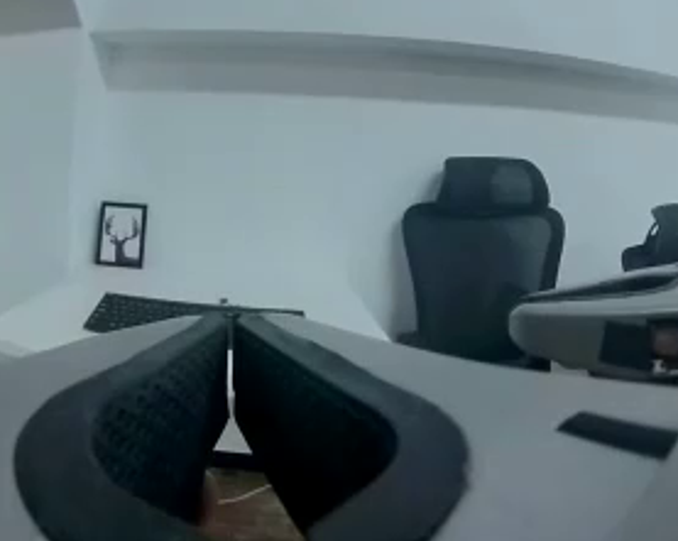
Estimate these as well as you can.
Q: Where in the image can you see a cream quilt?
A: not in this picture
Q: What's the camera depth reading for the keyboard @ (133, 312)? A rough figure will do.
A: roughly 73 centimetres
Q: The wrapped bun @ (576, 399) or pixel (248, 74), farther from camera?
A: no wrapped bun visible
Q: quick q: pixel (500, 130) under 170 centimetres from the cam? (yes/no)
A: yes
